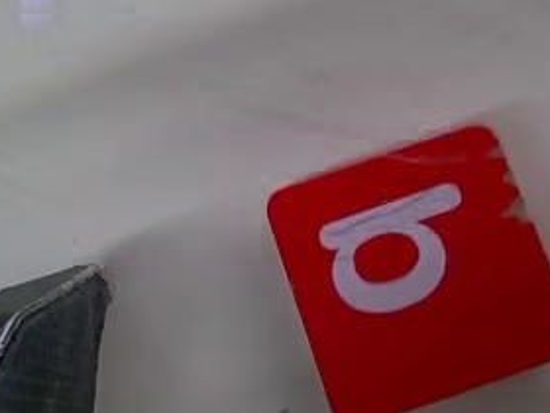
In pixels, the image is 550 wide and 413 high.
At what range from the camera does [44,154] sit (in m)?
0.108

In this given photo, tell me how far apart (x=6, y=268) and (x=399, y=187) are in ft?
0.173

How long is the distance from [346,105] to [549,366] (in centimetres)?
4.3

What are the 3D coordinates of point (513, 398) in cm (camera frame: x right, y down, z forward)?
(2.9, 2.3, 9.2)

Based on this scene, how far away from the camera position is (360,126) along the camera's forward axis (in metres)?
0.106

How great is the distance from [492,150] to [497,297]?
19 millimetres

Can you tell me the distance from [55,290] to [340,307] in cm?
3.3

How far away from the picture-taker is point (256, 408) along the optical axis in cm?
9.6

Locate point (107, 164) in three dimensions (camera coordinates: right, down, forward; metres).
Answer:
(-0.023, -0.006, 0.107)

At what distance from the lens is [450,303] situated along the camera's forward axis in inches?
3.58

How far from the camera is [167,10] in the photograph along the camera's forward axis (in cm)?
11.2

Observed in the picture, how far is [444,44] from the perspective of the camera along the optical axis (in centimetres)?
10.8

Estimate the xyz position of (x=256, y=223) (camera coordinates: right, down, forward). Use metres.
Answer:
(-0.002, 0.002, 0.103)

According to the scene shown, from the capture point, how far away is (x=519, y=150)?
4.04 inches

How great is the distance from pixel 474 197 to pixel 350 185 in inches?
0.60

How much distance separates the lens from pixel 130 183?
10.6cm

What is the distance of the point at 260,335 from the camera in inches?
3.88
